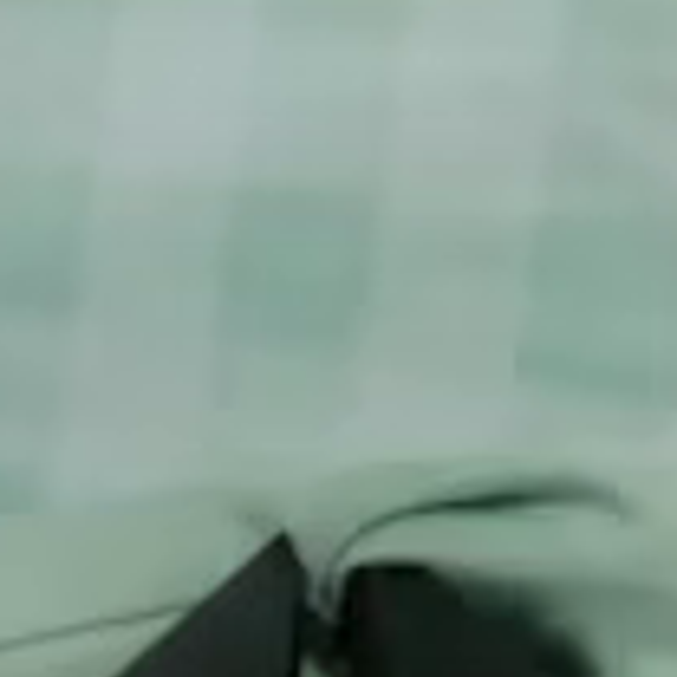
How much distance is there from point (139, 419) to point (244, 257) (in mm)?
51

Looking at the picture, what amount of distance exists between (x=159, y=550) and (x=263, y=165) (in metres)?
0.102

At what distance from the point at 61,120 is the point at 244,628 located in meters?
0.262

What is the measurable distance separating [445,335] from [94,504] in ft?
0.340

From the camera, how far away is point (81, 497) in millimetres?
394

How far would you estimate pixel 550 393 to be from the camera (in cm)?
36.4

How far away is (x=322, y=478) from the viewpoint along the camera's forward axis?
0.377 m

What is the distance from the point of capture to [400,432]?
1.225 feet

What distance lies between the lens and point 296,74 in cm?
38.1

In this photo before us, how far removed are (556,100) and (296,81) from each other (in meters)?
0.067

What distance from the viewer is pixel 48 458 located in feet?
1.302

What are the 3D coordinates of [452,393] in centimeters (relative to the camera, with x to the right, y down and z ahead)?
(2.8, 1.4, 37.0)

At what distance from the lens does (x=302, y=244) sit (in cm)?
38.0

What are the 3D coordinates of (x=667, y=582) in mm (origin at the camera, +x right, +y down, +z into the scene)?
(75, 55, 343)

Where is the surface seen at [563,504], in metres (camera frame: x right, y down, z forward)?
(0.053, 0.039, 0.353)

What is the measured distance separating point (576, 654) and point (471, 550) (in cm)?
3.3

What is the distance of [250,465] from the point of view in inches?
15.07

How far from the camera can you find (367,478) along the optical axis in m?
0.371
